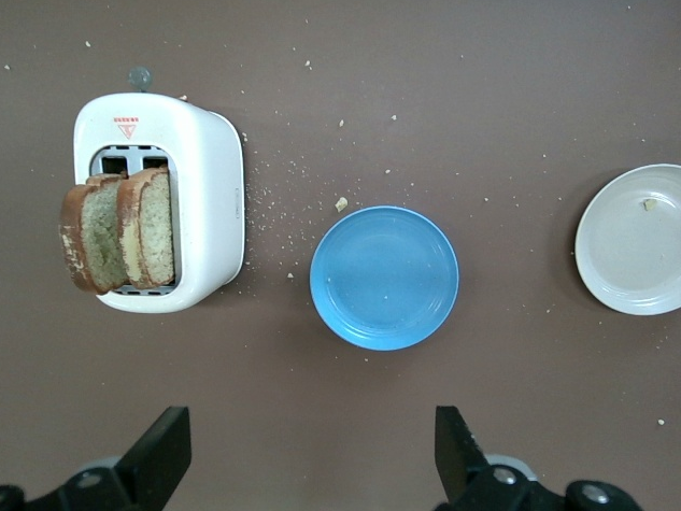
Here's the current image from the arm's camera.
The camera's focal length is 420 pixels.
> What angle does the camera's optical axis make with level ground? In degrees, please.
79°.
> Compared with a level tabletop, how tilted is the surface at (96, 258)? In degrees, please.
89°.
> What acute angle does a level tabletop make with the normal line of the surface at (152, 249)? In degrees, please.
2°.
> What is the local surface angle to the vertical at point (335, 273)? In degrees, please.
82°.
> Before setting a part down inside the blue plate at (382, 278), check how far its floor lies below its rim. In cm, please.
1.8 centimetres.
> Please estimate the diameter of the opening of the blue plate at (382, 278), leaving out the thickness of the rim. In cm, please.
18.5 centimetres.
